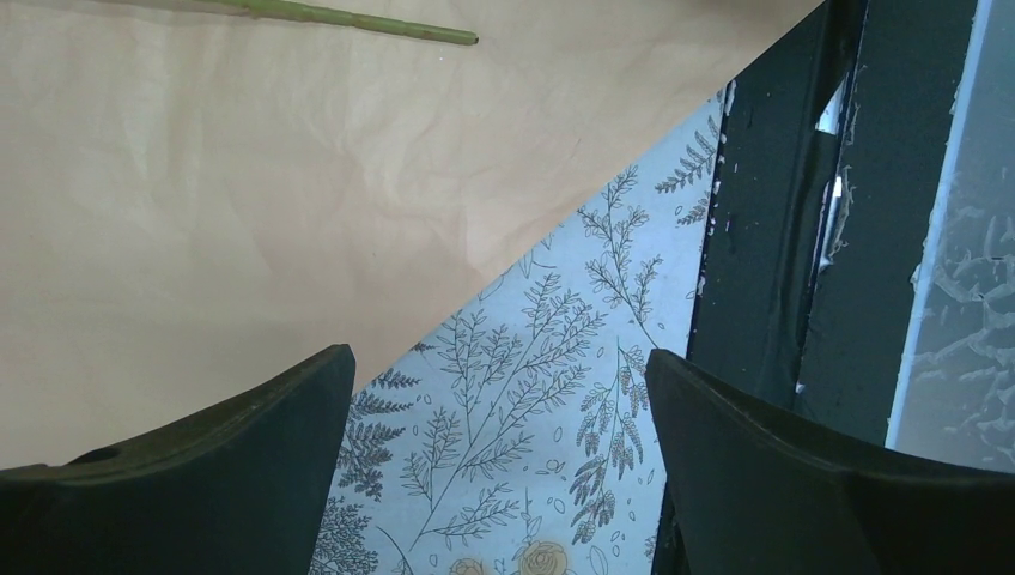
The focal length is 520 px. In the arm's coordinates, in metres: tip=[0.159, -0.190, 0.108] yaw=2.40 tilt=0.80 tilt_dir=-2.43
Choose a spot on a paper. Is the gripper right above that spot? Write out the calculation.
Paper: pixel (284, 180)
Where the gripper would land: (481, 314)
Gap right in the picture ~ -0.089 m
Gap up in the picture ~ 0.063 m
Picture right, in the arm's axes = (cos(yaw), sin(yaw)) = (cos(2.40), sin(2.40)) = (-0.737, 0.675)
Picture up, in the arm's axes = (-sin(yaw), cos(yaw)) = (-0.675, -0.737)
Move = gap right * picture right + gap up * picture up = -0.089 * (-0.737, 0.675) + 0.063 * (-0.675, -0.737) = (0.023, -0.107) m
New position = tip + move = (0.159, -0.190) + (0.023, -0.107) = (0.182, -0.297) m
Length of the move = sqrt(0.023**2 + (-0.107)**2) = 0.109 m
Lined up (within 0.02 m)? 0.109 >= 0.02, so no
